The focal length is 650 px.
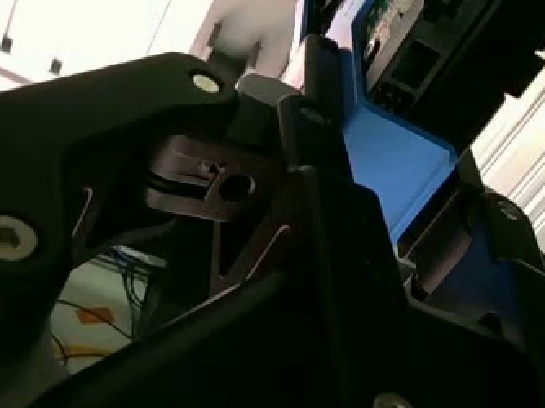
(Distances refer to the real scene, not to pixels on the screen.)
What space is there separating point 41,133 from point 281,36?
411mm

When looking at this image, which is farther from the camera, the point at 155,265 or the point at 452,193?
the point at 155,265

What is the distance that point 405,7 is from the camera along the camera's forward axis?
133mm

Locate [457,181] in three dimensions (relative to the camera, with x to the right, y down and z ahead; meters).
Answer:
(0.039, -0.005, 0.133)

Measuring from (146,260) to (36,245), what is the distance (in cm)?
135.8

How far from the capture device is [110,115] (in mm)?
94

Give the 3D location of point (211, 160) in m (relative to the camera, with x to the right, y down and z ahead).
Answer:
(-0.010, -0.007, 0.107)

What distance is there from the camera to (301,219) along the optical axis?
0.303ft

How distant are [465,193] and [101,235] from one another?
7.2 centimetres

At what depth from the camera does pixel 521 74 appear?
0.123m

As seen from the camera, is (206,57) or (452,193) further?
(206,57)

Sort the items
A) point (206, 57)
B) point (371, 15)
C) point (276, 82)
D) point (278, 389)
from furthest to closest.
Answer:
1. point (206, 57)
2. point (371, 15)
3. point (276, 82)
4. point (278, 389)

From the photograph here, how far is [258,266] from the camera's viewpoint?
10.2cm

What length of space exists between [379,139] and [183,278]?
1.269m

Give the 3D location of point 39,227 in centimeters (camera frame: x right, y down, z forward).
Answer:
(-2.6, 0.3, 7.4)

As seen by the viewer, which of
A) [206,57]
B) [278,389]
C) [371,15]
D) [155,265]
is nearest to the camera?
[278,389]

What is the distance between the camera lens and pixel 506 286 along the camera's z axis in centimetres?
10.1

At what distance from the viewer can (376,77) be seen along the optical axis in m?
0.132

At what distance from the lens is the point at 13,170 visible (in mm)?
79

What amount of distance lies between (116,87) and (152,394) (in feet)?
0.165

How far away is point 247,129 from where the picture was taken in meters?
0.114

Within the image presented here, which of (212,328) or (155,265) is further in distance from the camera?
(155,265)

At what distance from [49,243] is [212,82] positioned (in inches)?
1.89
